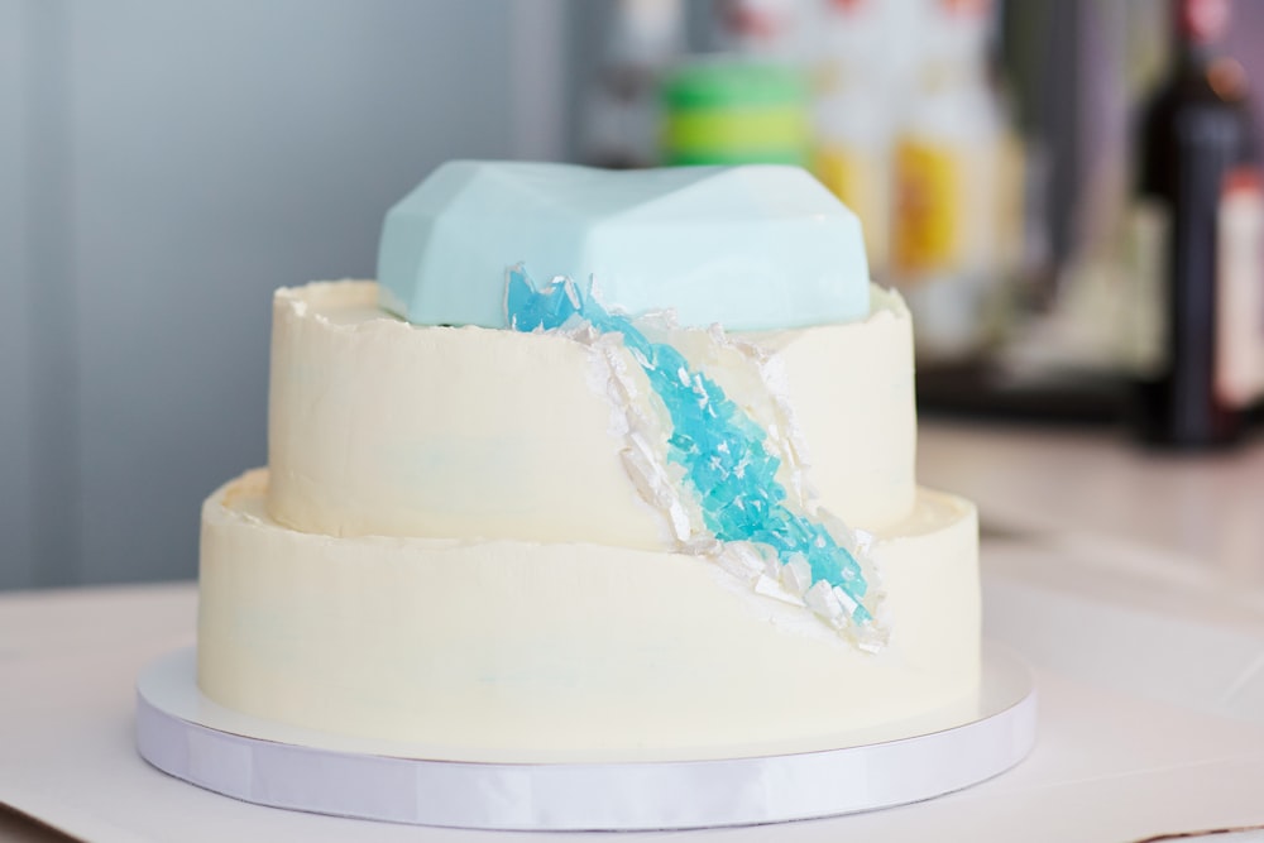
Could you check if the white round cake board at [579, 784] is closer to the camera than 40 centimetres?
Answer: No.
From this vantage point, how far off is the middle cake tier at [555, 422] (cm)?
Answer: 88.7 centimetres.
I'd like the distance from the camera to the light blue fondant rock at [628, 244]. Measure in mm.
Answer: 899 millimetres.
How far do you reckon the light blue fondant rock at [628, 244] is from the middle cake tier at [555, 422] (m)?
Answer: 0.066 metres.
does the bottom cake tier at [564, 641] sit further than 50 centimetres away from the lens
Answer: Yes.
